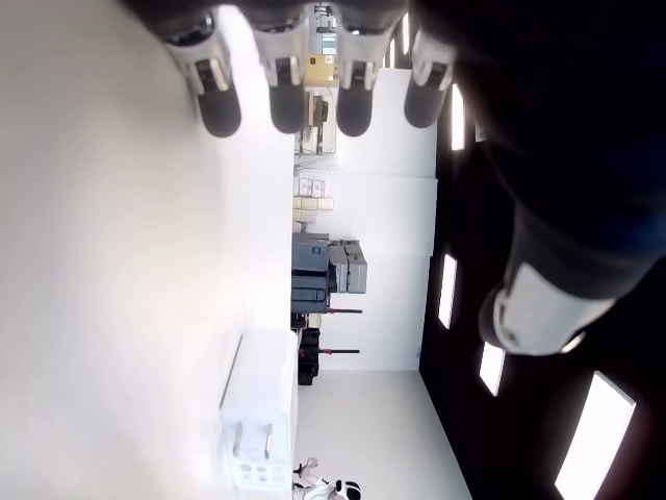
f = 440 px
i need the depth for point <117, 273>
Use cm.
8.1
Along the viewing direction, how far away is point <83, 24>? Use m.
0.052
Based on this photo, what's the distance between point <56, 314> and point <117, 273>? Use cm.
2.4
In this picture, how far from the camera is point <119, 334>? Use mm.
83
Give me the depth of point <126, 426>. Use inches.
3.4
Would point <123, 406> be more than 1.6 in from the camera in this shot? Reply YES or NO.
YES
